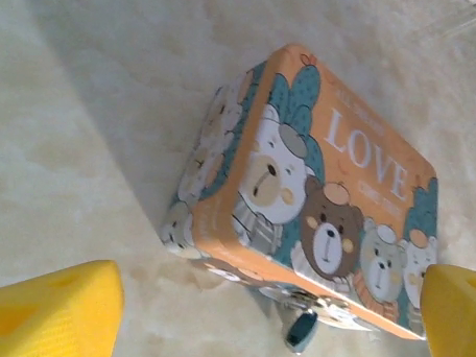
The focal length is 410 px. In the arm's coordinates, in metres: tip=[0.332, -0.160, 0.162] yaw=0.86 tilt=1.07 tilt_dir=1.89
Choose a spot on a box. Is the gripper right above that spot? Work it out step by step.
Box: pixel (302, 195)
Spot straight below the gripper: (61, 293)
Offset right in the image ≈ 0.088 m
Offset up in the image ≈ 0.049 m
Image right, in the arm's axes = (cos(yaw), sin(yaw)) = (cos(0.86), sin(0.86)) = (0.652, 0.758)
Image up, in the arm's axes = (-sin(yaw), cos(yaw)) = (-0.758, 0.652)
Move = offset right × image right + offset up × image up = 0.088 × (0.652, 0.758) + 0.049 × (-0.758, 0.652) = (0.020, 0.099) m
Target = tip + move = (0.332, -0.160) + (0.020, 0.099) = (0.352, -0.061) m
Distance to move = √(0.020² + 0.099²) = 0.101 m
Lined up (within 0.02 m)? 0.101 ≥ 0.02, so no
